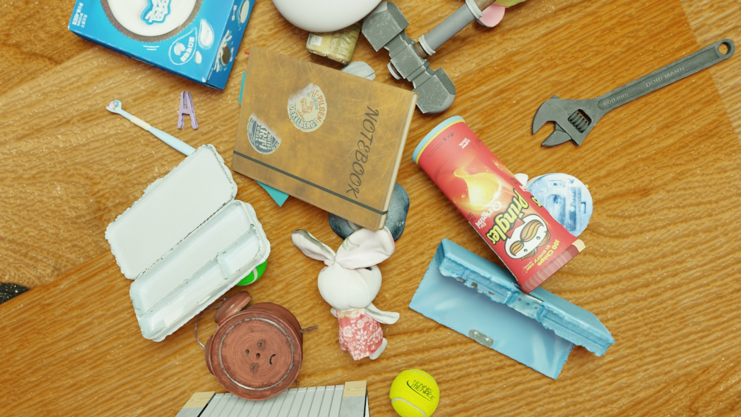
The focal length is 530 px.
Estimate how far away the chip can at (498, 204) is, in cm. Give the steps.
Opposite edges: (436, 126), (557, 270)
Real size parallel to the image plane: about 22.5 cm
Size in pixels = sqrt((557 - 436)^2 + (270 - 126)^2) = 188 px
Depth = focal length * real size / size in pixels = 530 * 22.5 / 188 = 63.4 cm
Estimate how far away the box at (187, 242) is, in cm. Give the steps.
Opposite edges: (130, 298), (252, 207)
Real size parallel to the image plane: about 19.5 cm
Size in pixels = sqrt((252 - 130)^2 + (298 - 207)^2) = 152 px
Depth = focal length * real size / size in pixels = 530 * 19.5 / 152 = 68.0 cm
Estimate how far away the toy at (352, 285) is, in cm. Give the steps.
Opposite edges: (360, 228), (360, 359)
Real size parallel to the image plane: about 16.9 cm
Size in pixels = 359 - 228 = 131 px
Depth = focal length * real size / size in pixels = 530 * 16.9 / 131 = 68.4 cm
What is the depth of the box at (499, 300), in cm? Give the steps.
Opposite edges: (427, 267), (602, 355)
Real size parallel to the image plane: about 25.1 cm
Size in pixels = sqrt((602 - 427)^2 + (355 - 267)^2) = 196 px
Depth = focal length * real size / size in pixels = 530 * 25.1 / 196 = 67.9 cm
